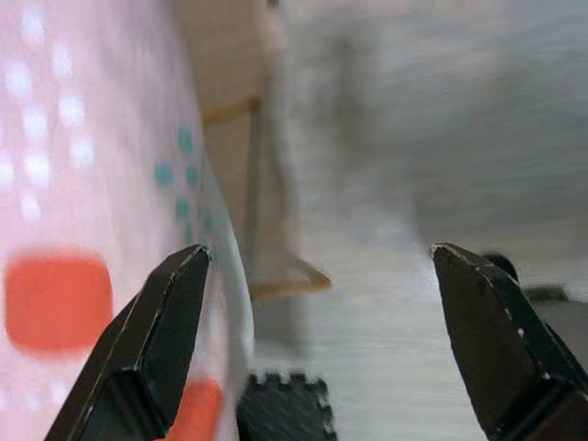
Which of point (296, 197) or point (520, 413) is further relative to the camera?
point (296, 197)

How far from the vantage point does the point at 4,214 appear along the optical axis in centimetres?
12.8

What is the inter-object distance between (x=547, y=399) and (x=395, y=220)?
0.611m

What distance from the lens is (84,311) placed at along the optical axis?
0.422 feet

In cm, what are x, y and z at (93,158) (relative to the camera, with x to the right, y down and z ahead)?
(-7.1, -2.1, 13.0)

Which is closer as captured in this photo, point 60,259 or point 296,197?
point 60,259

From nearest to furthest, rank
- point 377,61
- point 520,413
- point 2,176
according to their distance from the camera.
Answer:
point 520,413
point 2,176
point 377,61

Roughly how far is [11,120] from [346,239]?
61.2 cm

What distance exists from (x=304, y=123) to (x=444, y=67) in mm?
258

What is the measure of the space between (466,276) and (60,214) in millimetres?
131

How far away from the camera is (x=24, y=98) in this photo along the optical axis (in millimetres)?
129

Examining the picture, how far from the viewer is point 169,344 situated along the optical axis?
0.080 meters

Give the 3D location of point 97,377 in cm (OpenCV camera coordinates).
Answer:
(-3.5, 2.8, 6.5)

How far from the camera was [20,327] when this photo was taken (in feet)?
0.426

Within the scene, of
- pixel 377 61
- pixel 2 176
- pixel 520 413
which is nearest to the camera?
pixel 520 413

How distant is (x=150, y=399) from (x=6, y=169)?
0.105 meters

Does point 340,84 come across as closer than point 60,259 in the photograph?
No

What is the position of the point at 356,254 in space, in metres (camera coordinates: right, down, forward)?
(0.110, 0.065, 0.702)

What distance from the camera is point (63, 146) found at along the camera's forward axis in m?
0.130

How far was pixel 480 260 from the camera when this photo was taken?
93 millimetres

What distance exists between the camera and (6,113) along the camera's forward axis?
0.424 feet

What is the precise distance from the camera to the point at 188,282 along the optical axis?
92mm
